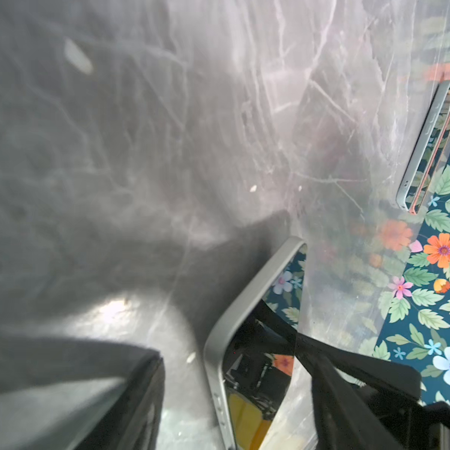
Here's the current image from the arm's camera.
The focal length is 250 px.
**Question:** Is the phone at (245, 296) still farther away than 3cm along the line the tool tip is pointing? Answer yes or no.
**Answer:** no

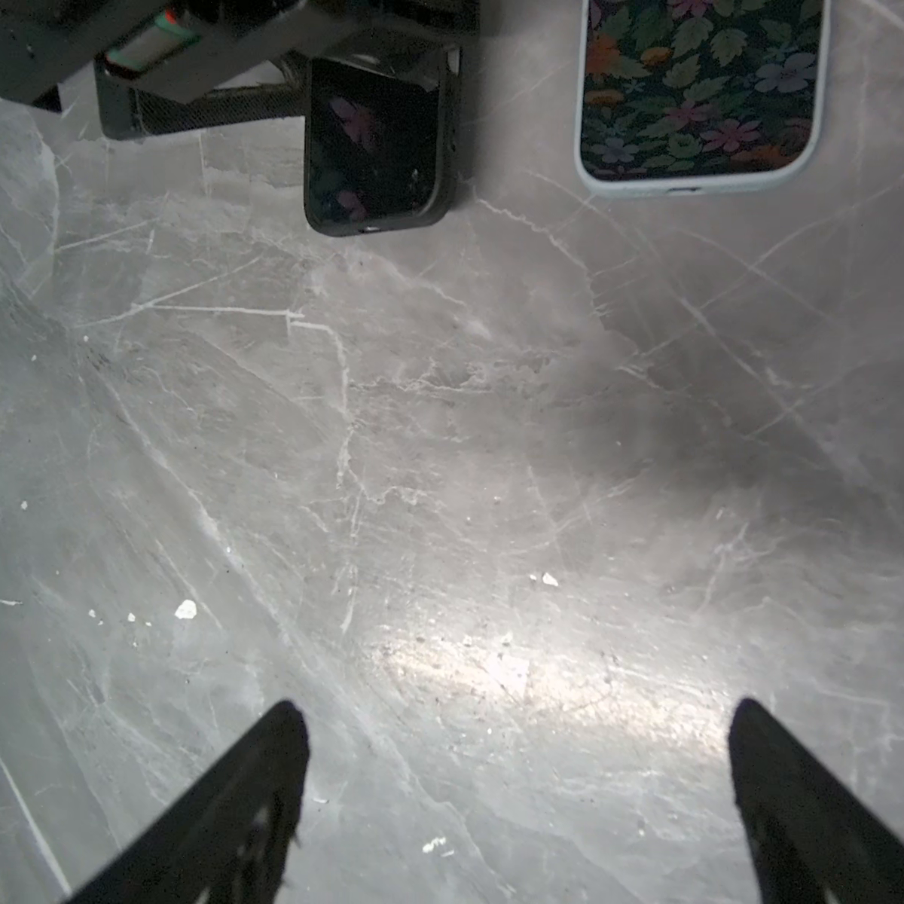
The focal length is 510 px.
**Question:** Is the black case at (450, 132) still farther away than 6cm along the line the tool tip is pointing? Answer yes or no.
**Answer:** yes

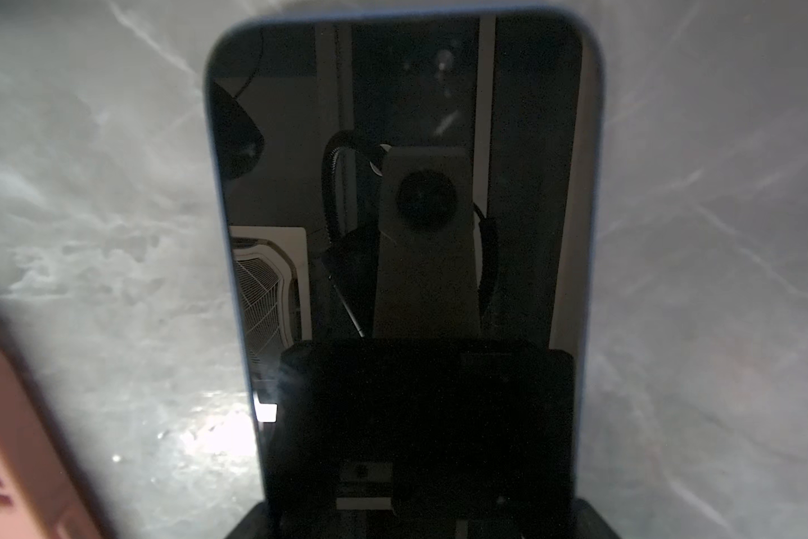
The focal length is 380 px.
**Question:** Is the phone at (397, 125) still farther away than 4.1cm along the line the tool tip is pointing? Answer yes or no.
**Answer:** no

